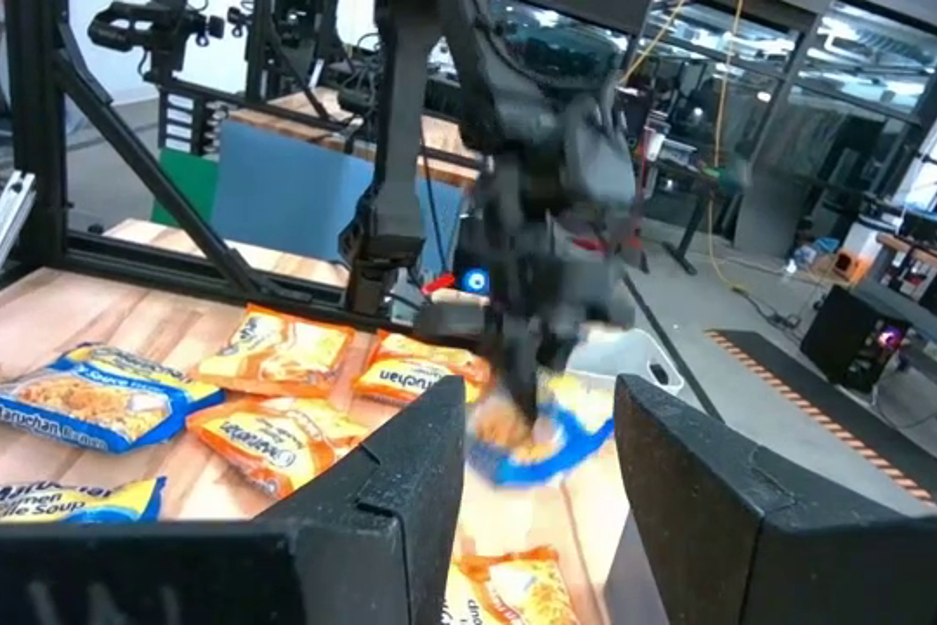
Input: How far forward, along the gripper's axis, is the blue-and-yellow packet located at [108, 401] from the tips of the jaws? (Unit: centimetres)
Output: That'd be 27.6cm.
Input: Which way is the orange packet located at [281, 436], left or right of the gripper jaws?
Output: I'd say left.
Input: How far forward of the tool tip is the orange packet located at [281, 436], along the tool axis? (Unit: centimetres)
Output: 28.7cm forward.
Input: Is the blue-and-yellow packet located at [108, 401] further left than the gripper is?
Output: yes
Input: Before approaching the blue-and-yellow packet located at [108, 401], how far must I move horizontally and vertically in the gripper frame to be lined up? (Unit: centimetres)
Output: Go 30.7cm left and 15.7cm down.
